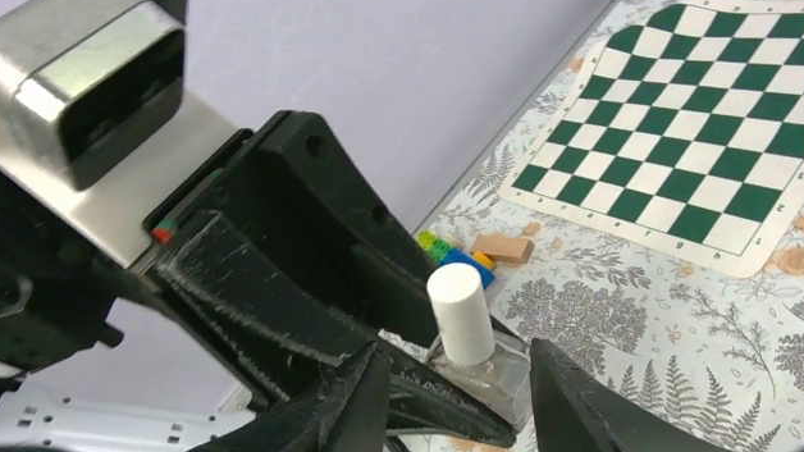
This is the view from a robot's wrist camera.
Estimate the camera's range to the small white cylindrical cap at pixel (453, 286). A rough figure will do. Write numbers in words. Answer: sixteen centimetres
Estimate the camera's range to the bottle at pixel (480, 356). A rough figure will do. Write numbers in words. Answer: seventeen centimetres
